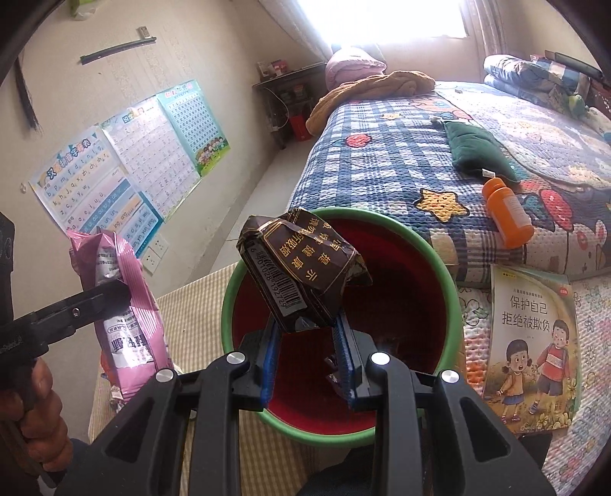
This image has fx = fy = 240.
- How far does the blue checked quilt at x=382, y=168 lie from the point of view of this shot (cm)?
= 46.4
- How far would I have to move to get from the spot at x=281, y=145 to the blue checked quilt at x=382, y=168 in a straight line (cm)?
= 197.5
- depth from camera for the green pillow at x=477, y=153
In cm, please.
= 37.6
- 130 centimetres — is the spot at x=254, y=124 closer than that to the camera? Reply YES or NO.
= NO.
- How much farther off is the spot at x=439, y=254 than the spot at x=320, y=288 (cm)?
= 12.7
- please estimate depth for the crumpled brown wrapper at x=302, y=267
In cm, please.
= 9.8
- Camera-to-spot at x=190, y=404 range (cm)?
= 6.2
